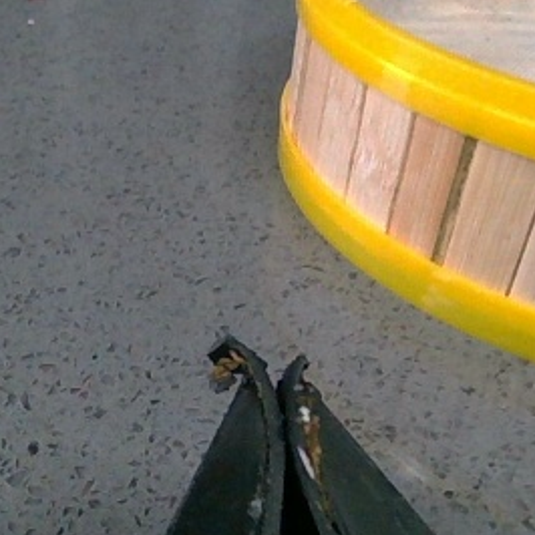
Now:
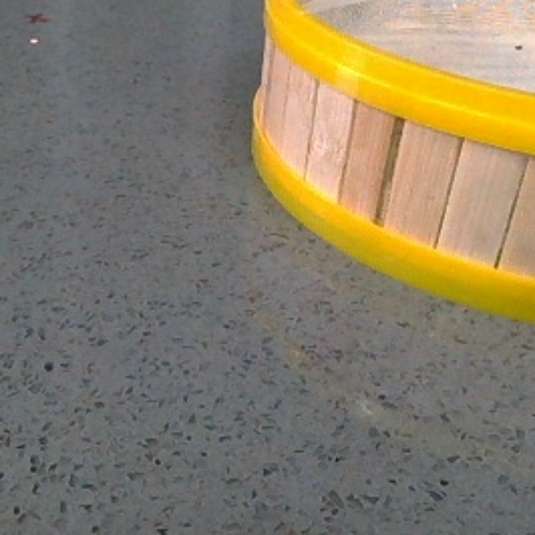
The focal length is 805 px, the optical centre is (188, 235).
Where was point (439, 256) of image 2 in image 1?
[512, 305]
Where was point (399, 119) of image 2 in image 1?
[470, 139]
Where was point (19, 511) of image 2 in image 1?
out of view
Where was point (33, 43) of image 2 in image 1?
[29, 24]
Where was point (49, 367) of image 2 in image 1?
[33, 448]
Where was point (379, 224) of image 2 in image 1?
[436, 261]
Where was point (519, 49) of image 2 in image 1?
out of view
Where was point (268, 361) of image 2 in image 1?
hidden
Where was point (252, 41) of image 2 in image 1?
[274, 24]
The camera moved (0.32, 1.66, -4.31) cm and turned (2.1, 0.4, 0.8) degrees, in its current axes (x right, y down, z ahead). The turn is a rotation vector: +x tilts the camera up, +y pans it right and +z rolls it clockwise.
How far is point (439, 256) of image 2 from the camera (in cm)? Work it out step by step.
Match in image 1: (512, 305)
Lens distortion: small
Without the rotation = (512, 305) rotated by (-2.1, -0.4, -0.8) degrees = (508, 330)
Shift in y = 330 - 256 = 74 px
Pixels from centre = 330 - 235 = 95 px
Depth = (focal length × move down - pixels from centre × move ahead) / shift = (805 × 1.66 - 95 × (-4.31)) / 74 = (1336.3 - (-409.45)) / 74 = 1745.75 / 74 = 23.6 cm
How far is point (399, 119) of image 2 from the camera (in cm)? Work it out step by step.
Match in image 1: (470, 139)
Lens distortion: small
Without the rotation = (470, 139) rotated by (-2.1, -0.4, -0.8) degrees = (462, 165)
Shift in x = 462 - 399 = 63 px
Pixels from centre = 462 - 188 = 274 px
Depth = (focal length × move right - pixels from centre × move ahead) / shift = (805 × 0.32 - 274 × (-4.31)) / 63 = (257.6 - (-1180.94)) / 63 = 1438.54 / 63 = 22.8 cm
